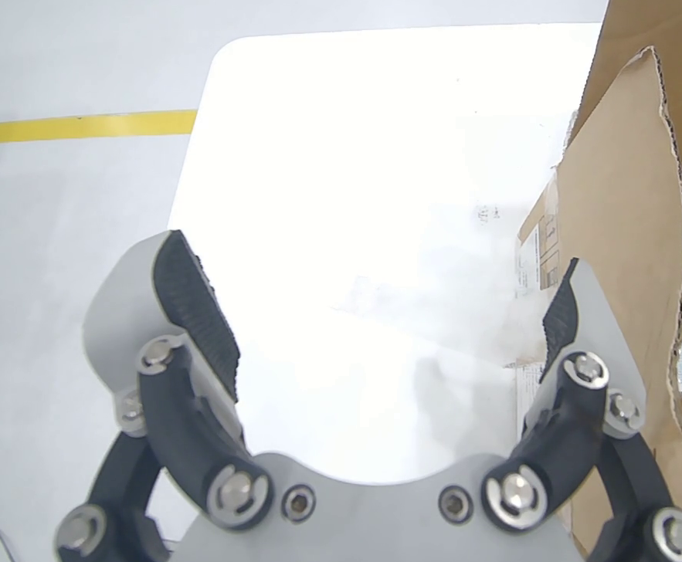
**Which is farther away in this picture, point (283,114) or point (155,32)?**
point (155,32)

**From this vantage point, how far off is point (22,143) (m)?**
1.47

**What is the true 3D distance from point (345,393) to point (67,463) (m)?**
1.17

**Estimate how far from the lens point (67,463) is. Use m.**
1.15

